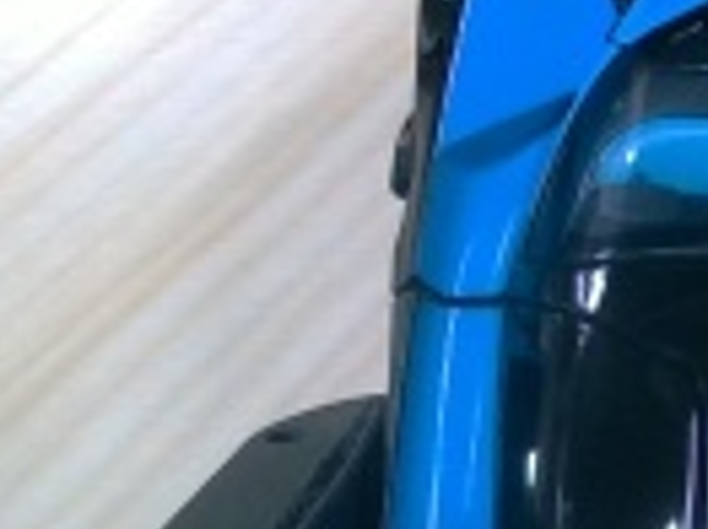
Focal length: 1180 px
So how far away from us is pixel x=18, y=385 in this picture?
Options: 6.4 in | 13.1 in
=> 6.4 in
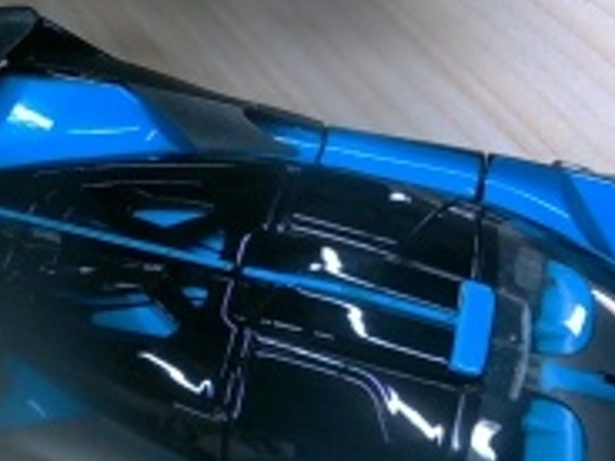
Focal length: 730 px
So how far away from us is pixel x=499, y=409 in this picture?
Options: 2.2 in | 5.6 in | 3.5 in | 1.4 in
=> 3.5 in
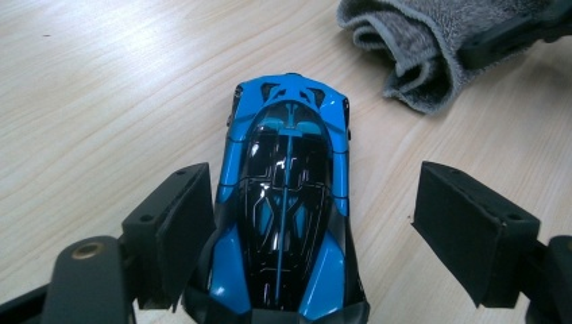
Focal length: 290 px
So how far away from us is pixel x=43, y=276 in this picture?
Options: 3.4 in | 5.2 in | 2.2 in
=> 5.2 in
